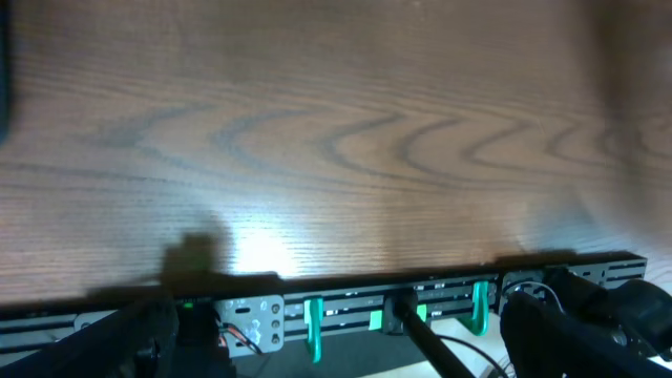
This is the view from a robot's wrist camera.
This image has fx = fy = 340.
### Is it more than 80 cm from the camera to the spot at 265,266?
No.

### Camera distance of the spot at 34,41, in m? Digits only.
0.297

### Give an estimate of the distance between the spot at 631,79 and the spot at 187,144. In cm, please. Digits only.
62.2

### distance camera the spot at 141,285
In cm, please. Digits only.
35.8

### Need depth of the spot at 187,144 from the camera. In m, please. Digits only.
0.347

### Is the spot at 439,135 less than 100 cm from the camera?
Yes.

